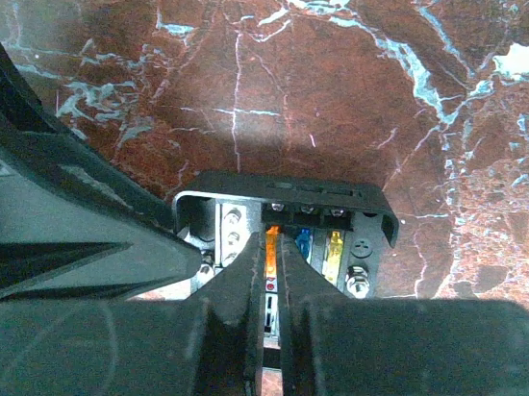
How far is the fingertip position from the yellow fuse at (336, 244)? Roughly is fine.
~3 centimeters

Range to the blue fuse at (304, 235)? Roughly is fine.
~15 centimeters

